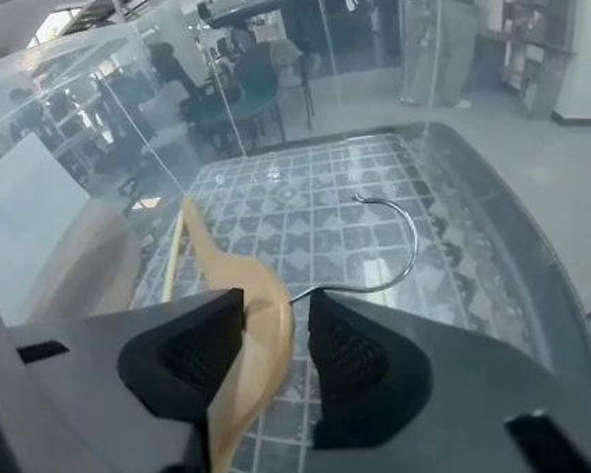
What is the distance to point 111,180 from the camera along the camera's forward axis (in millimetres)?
215

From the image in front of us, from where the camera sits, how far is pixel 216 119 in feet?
1.006

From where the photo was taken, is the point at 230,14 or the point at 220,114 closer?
the point at 230,14

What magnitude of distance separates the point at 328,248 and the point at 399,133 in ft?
0.758

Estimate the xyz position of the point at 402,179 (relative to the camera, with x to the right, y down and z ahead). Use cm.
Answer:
(13.7, -6.9, 24.6)

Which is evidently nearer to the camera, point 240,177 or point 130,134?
point 130,134

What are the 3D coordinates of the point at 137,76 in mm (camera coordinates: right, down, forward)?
(-241, -229, 205)

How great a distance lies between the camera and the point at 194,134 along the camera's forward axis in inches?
13.02

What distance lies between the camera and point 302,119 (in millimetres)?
303

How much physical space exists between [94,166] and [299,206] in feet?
0.893

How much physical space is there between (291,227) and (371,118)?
222 millimetres

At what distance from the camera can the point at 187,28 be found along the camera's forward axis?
0.183 m

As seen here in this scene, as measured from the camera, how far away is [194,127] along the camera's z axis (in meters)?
0.319

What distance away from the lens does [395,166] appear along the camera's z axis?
0.260 metres

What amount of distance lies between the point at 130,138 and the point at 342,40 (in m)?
0.332

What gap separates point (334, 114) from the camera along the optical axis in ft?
0.957

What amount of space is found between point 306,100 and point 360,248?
0.766 feet

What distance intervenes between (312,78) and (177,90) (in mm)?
225

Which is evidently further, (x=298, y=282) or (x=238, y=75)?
(x=238, y=75)

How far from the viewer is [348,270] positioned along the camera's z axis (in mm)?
206

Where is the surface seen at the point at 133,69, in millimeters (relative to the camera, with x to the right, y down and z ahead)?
(-244, -236, 195)
